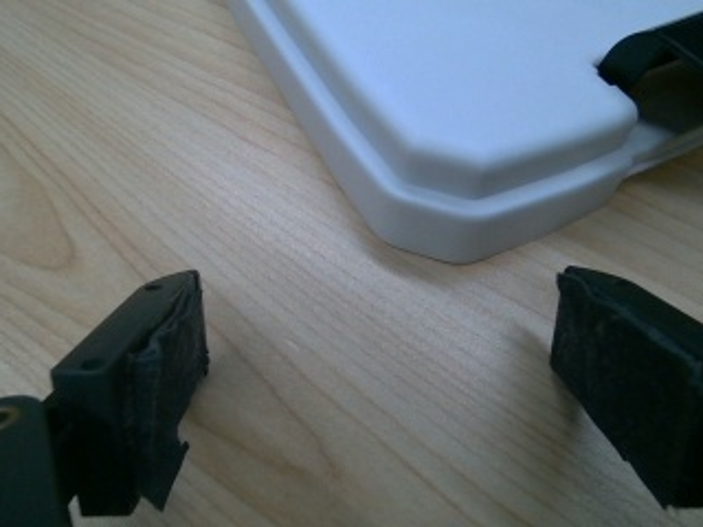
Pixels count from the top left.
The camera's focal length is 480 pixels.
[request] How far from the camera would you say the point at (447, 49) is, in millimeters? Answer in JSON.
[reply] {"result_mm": 112}
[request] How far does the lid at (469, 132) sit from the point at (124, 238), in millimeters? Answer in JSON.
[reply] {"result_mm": 86}
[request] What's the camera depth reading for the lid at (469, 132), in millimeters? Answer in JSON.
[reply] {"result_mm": 99}
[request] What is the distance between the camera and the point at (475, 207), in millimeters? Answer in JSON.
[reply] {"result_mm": 102}
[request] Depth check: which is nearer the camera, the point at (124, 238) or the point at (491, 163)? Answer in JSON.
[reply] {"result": "point at (491, 163)"}
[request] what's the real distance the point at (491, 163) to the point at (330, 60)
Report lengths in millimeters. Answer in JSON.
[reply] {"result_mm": 48}
